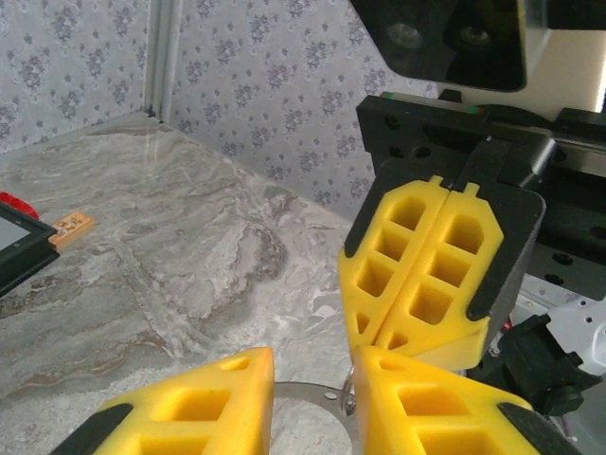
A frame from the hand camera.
> Depth of the orange key @ [71, 226] from the viewer? Round it.
46 cm
> Camera-to-point at [346, 318] range? Round it.
12 cm
> How far are the orange key @ [71, 226] and the point at [418, 283] from each other? Round it.
48 cm
> Is the distance from the camera to the point at [213, 344] greater than the distance to the point at [192, 414]?
Yep
